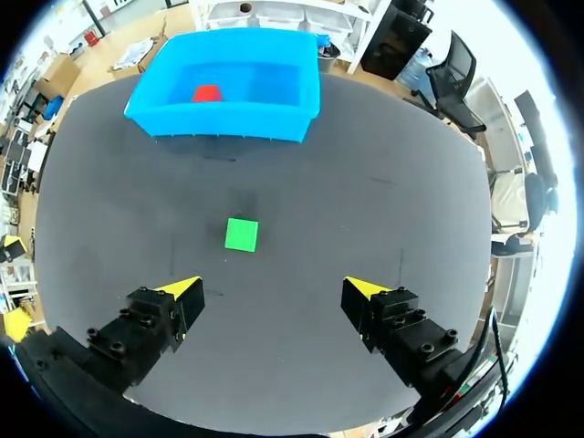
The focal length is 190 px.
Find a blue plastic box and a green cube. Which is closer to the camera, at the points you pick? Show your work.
Blue plastic box: pixel (262, 68), depth ≈ 23.8 cm
Green cube: pixel (242, 232), depth ≈ 18.3 cm
Comparison: 18.3 < 23.8
Answer: green cube
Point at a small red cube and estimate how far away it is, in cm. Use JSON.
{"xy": [205, 93], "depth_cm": 19.6}
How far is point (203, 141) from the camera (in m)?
0.220
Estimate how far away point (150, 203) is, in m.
0.205
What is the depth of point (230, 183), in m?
0.216
